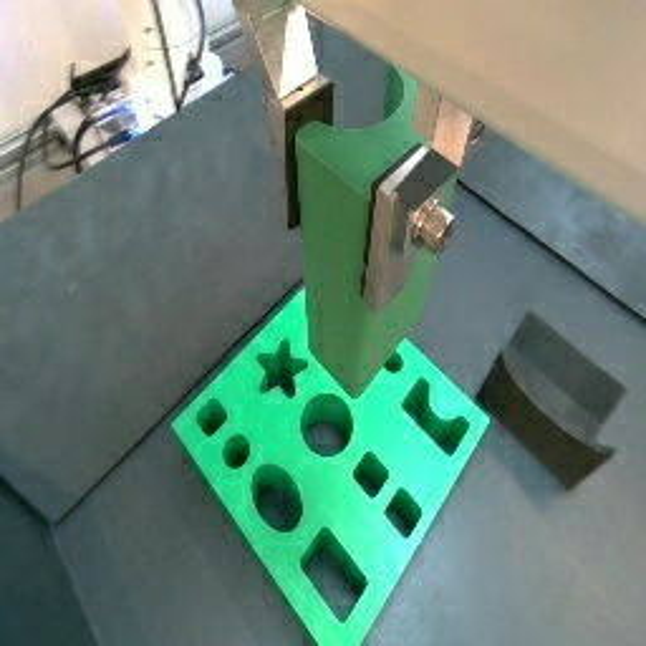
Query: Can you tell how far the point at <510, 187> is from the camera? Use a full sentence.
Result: Seen from the camera, the point at <510, 187> lies at a depth of 589 mm.
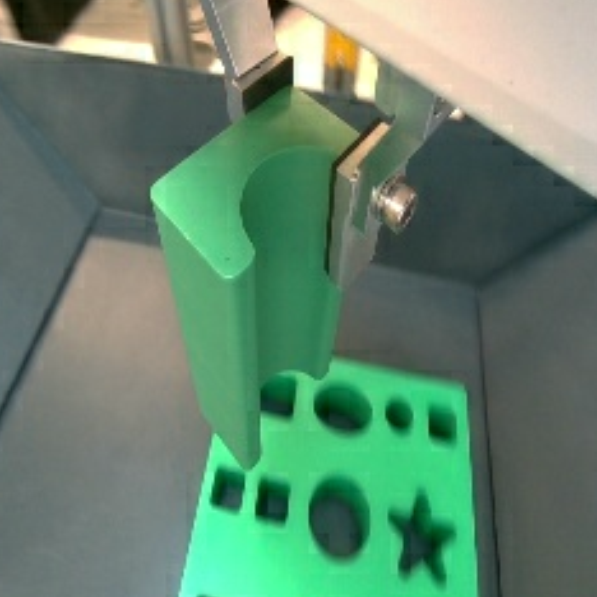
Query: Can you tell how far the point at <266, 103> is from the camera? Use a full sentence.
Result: Seen from the camera, the point at <266, 103> lies at a depth of 130 mm.
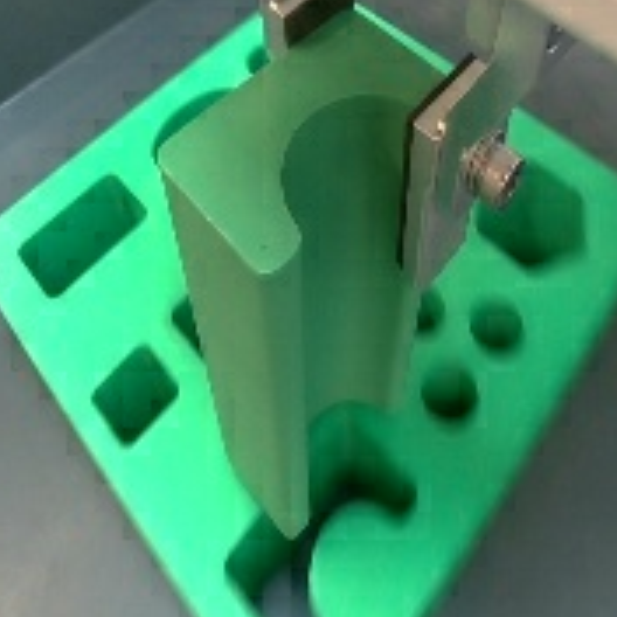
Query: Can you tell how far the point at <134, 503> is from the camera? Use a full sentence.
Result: Seen from the camera, the point at <134, 503> lies at a depth of 194 mm.
